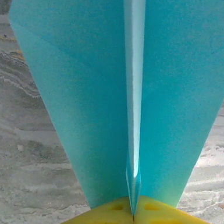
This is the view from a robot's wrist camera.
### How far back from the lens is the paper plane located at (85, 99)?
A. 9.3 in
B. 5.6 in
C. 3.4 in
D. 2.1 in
C.

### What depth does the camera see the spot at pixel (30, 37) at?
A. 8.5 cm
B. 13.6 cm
A.

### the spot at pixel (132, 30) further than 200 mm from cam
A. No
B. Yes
A.

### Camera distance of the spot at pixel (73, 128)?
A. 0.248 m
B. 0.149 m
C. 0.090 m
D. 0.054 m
C.

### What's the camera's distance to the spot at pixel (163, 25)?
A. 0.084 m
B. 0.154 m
A.

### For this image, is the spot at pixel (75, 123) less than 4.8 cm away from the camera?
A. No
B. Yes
A.

